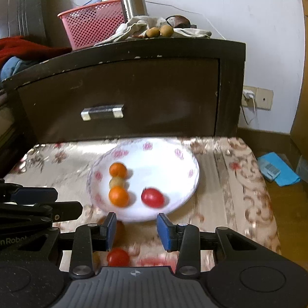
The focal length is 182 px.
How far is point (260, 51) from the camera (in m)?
0.464
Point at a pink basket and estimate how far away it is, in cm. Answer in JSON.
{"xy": [93, 23], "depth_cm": 39.2}
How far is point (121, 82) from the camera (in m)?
0.312
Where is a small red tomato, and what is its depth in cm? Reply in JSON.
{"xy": [118, 257], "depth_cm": 20.6}
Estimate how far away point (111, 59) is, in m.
0.279
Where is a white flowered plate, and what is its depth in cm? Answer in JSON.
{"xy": [187, 196], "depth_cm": 23.7}
